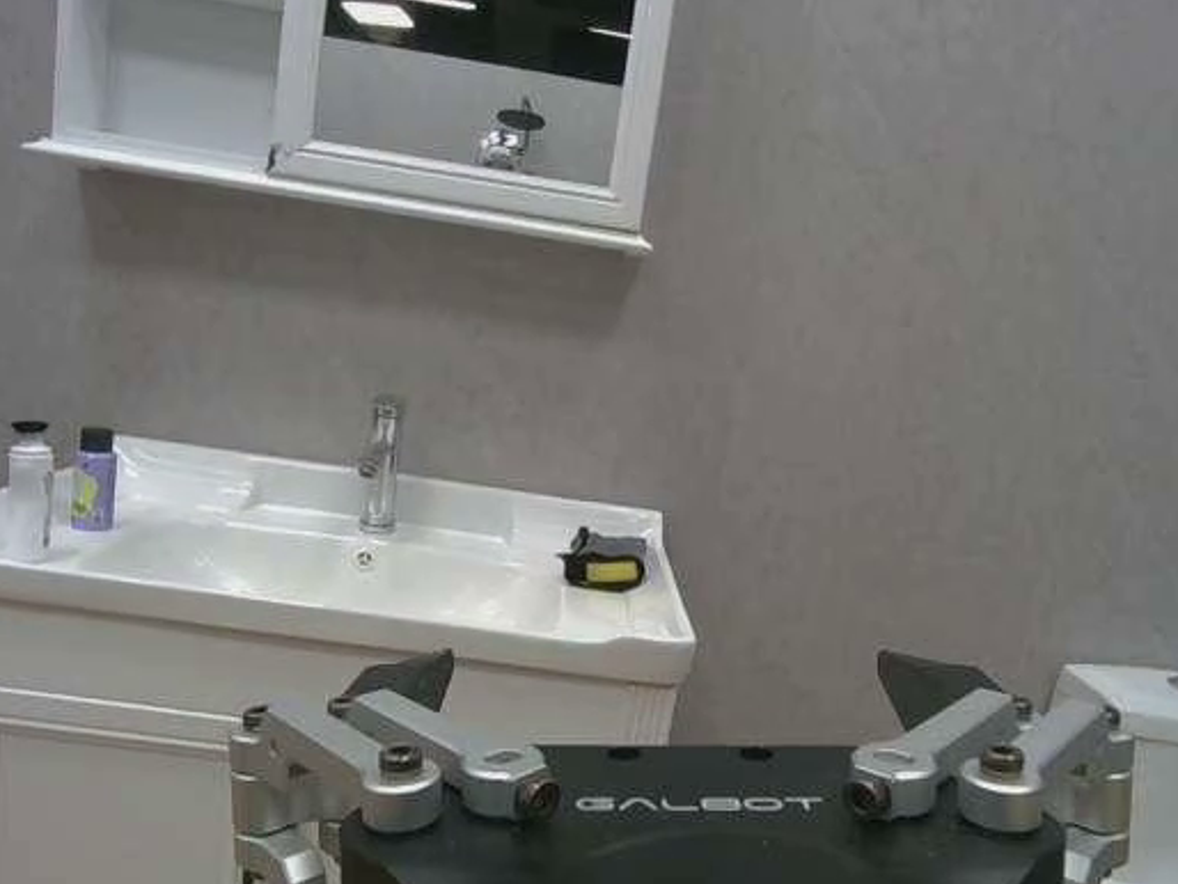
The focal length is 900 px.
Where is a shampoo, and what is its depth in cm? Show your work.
Pixel: (97, 482)
Edges: (91, 531), (101, 428)
Size in the image = √((101 − 91)² + (531 − 428)²) = 103 px
Real size ≈ 12.8 cm
Distance = focal length × real size / size in the image = 900 × 12.8 / 103 = 111.8 cm
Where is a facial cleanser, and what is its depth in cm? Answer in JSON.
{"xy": [30, 486], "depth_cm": 91.7}
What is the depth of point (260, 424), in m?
1.30
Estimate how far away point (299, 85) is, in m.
1.11
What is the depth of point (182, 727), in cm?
89.4
